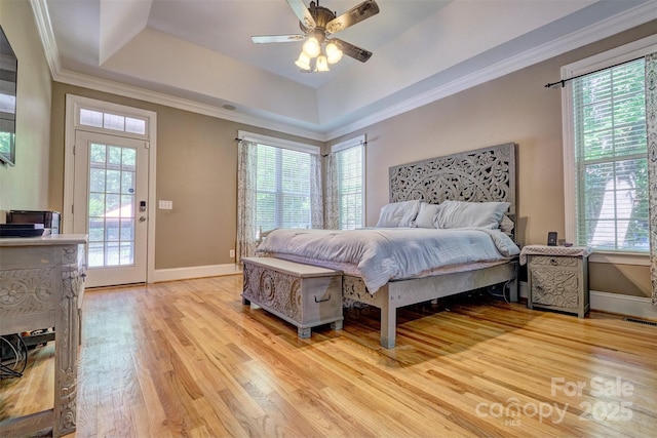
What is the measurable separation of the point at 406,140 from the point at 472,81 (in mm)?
1126

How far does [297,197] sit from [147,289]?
113 inches

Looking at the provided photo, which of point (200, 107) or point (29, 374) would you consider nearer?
point (29, 374)

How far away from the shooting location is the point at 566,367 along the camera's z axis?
1.63 meters

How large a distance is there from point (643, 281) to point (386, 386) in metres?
2.60

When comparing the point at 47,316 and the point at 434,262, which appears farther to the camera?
the point at 434,262

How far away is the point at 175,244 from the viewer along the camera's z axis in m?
4.23

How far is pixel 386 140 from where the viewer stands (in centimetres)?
472

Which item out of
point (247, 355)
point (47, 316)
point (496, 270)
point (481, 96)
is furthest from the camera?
point (481, 96)

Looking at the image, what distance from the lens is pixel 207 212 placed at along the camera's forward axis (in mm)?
4559

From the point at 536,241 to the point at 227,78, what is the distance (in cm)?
443

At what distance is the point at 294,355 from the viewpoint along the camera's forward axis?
70.8 inches

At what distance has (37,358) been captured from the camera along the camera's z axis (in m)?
1.76

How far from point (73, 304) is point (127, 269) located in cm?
319

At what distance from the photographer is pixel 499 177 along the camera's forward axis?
336cm

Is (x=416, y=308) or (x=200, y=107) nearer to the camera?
(x=416, y=308)

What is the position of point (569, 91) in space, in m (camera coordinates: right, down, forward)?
(2.35, -1.25, 2.88)

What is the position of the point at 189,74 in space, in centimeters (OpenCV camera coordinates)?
(-186, -194, 394)

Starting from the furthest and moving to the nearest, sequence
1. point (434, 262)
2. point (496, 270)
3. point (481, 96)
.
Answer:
point (481, 96)
point (496, 270)
point (434, 262)

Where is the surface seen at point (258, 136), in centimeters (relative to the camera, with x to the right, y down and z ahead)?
(-121, -141, 507)

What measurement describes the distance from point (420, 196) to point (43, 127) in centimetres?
438

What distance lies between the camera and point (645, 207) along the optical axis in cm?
247

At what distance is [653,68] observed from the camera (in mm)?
2359
